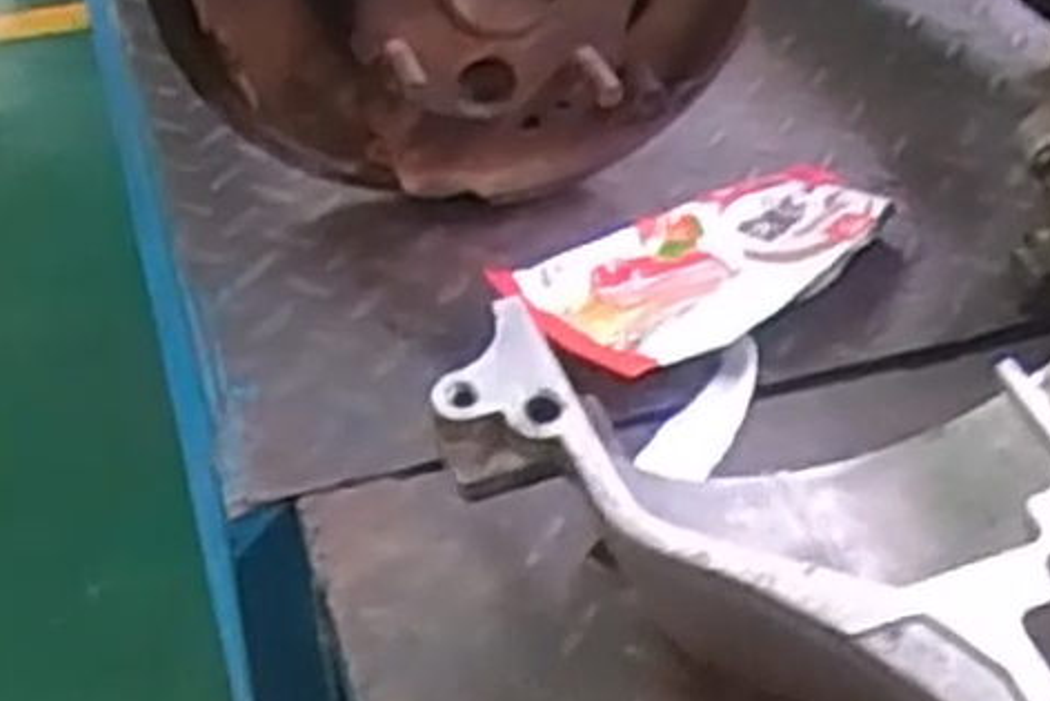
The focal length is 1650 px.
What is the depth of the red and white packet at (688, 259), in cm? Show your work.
Opposite edges: (538, 329), (891, 203)
Physical span ≈ 15.3 cm
Span in the image = √((891 − 538)² + (329 − 203)²) = 375 px
Distance = focal length × physical span ÷ span in the image = 1650 × 15.3 ÷ 375 = 67.3 cm
